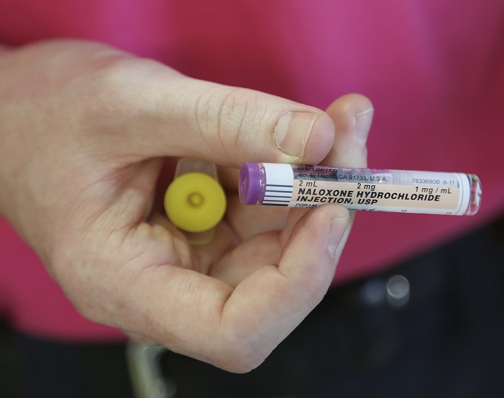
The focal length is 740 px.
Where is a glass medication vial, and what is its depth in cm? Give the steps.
Location: (360, 189)
Endpoints: (240, 182), (481, 195)
Apparent size = sqrt((481 - 240)**2 + (195 - 182)**2) = 241 px
Real size ~ 6.9 cm
Distance from the camera = focal length * real size / apparent size = 740 * 6.9 / 241 = 21.2 cm
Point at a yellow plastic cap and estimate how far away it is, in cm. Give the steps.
Location: (194, 202)
Endpoints: (164, 194), (225, 210)
Apparent size = sqrt((225 - 164)**2 + (210 - 194)**2) = 63 px
Real size ~ 2.0 cm
Distance from the camera = focal length * real size / apparent size = 740 * 2.0 / 63 = 23.5 cm
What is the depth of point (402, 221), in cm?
28.1
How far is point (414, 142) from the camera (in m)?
0.262
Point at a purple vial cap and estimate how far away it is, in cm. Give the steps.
Location: (249, 183)
Endpoints: (249, 204), (250, 163)
Apparent size = sqrt((250 - 249)**2 + (204 - 163)**2) = 41 px
Real size ~ 1.1 cm
Distance from the camera = focal length * real size / apparent size = 740 * 1.1 / 41 = 19.9 cm
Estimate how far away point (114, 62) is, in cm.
22.4
